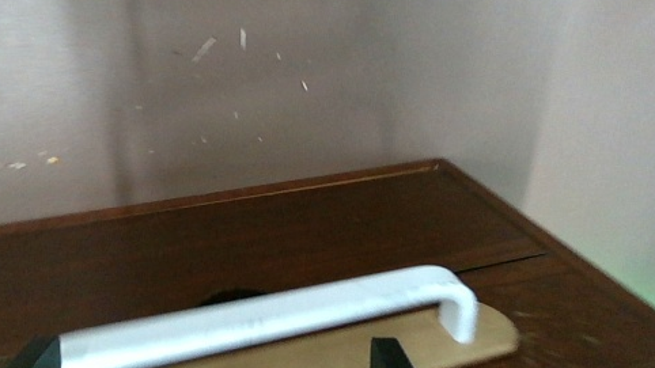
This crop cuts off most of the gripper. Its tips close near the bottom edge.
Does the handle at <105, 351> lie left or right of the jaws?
It's left for the handle at <105, 351>.
